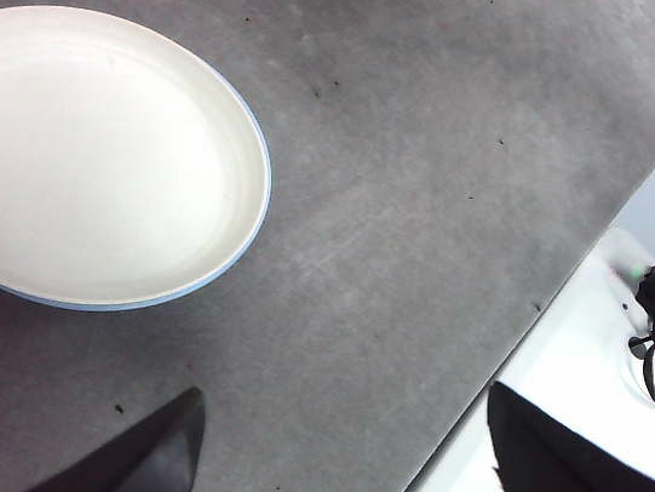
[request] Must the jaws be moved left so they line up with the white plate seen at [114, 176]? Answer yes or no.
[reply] Yes
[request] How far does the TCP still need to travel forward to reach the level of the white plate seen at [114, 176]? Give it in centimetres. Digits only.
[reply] 23.4
